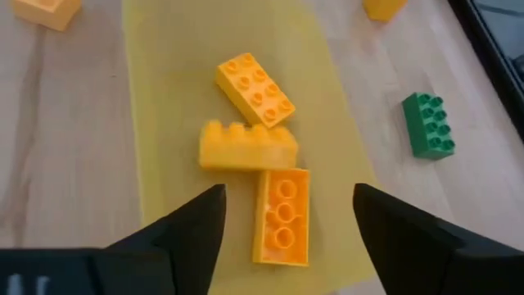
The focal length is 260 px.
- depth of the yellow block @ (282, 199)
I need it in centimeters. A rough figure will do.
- The camera is 17 centimeters from the yellow block @ (282, 199).
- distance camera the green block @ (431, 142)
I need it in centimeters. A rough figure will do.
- The green block @ (431, 142) sits about 24 centimeters away.
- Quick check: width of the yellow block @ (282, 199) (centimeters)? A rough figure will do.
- 3 centimeters wide.
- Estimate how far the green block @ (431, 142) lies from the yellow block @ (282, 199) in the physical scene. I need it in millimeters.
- Roughly 160 millimeters.
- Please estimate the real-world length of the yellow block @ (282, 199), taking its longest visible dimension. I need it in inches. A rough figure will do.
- Roughly 2 inches.
